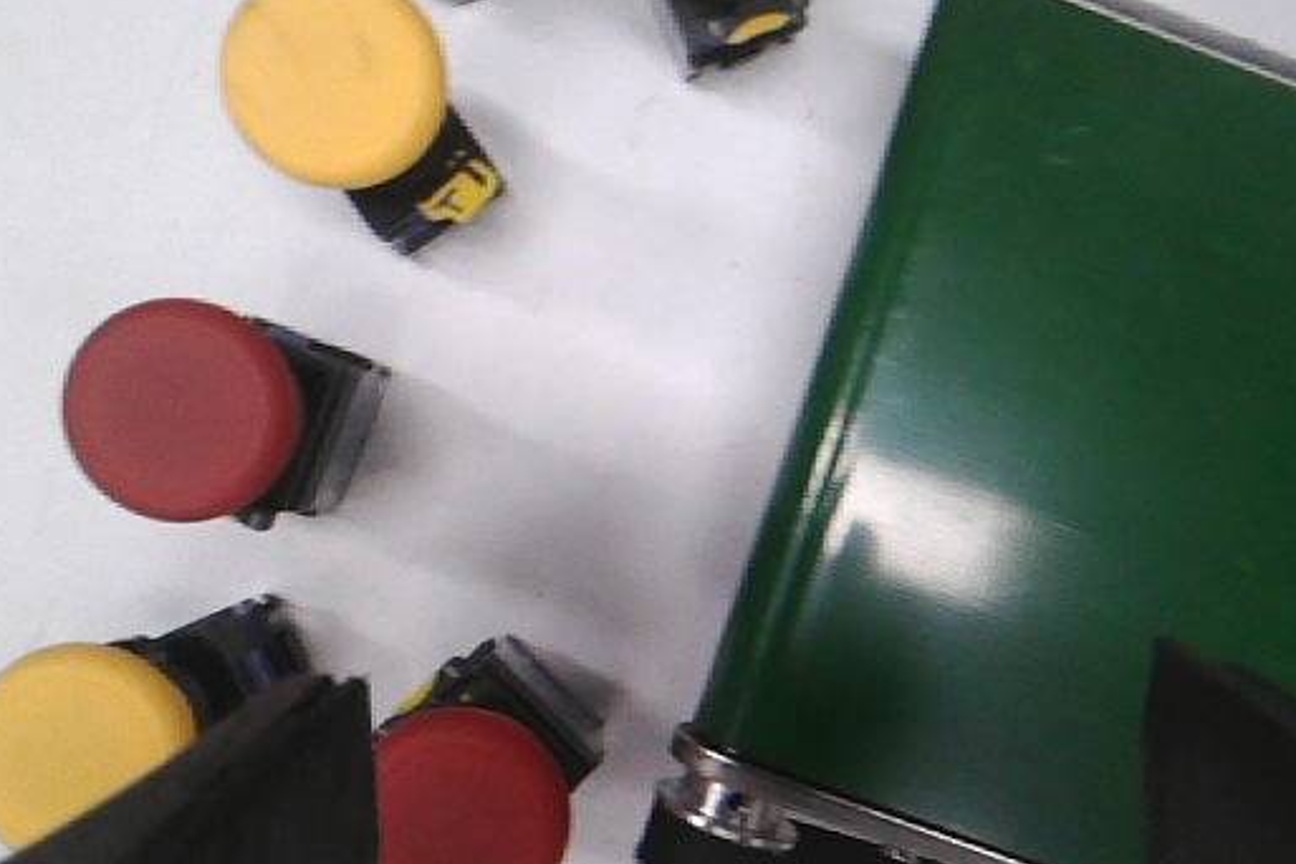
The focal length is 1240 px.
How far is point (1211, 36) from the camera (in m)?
0.227
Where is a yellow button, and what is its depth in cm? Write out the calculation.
Position in the image: (332, 54)
Edge pixels: (260, 151), (410, 1)
Apparent span = √((410 − 260)² + (151 − 1)²) = 212 px
Real span ≈ 3.7 cm
Distance = focal length × real span ÷ apparent span = 1240 × 3.7 ÷ 212 = 21.6 cm
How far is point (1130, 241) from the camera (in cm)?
22.6
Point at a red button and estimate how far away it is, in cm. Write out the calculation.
Position in the image: (185, 408)
Edge pixels: (99, 327), (263, 492)
Apparent span = √((263 − 99)² + (492 − 327)²) = 233 px
Real span ≈ 3.8 cm
Distance = focal length × real span ÷ apparent span = 1240 × 3.8 ÷ 233 = 20.2 cm
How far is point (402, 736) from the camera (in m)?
0.214
